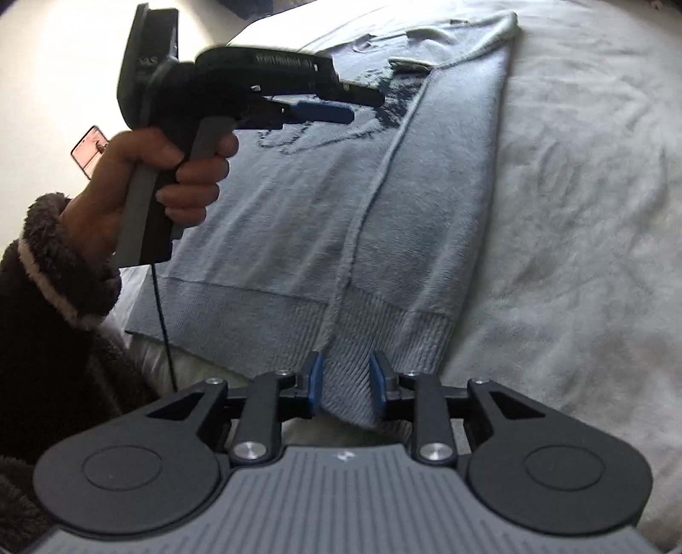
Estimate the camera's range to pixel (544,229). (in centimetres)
14.9
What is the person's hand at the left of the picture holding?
It is holding a black and grey hand-held gripper device with a cable coming out of its handle.
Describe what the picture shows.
A grey knit garment lies partly folded on a pale sheet, while a person in a dark fuzzy sleeve holds a hand-held gripper over it and another gripper's jaws show at the bottom.
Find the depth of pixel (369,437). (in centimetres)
12.5
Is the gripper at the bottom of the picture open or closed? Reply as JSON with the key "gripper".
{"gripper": "open"}
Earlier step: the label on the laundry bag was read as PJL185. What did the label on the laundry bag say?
The label on the laundry bag said PJL185.
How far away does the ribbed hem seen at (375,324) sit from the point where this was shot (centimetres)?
16.3
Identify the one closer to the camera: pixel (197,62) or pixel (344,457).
pixel (344,457)
